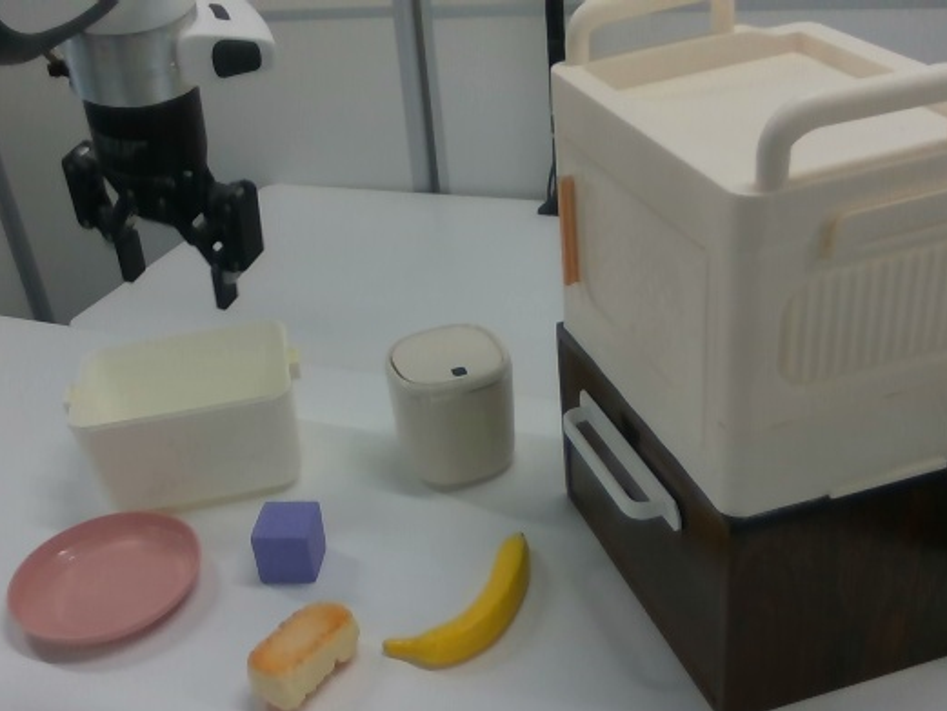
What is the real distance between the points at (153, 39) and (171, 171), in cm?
9.3
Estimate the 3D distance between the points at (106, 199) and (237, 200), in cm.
13.0
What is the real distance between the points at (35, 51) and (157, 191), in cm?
16.6
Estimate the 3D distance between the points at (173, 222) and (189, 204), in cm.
2.0
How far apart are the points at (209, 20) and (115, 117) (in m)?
0.084
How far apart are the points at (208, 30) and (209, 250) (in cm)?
15.6
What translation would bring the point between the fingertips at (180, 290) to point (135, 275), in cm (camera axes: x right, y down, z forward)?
-3.6, -1.2, 0.5
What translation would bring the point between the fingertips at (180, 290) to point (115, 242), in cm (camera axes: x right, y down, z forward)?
-4.3, -3.1, -2.4
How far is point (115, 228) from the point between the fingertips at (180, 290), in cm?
6.7
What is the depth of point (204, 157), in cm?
74.1
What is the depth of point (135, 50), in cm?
65.3
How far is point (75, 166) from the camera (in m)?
0.772
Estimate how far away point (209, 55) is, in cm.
68.2
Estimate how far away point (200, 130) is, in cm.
72.9
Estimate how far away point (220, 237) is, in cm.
78.9
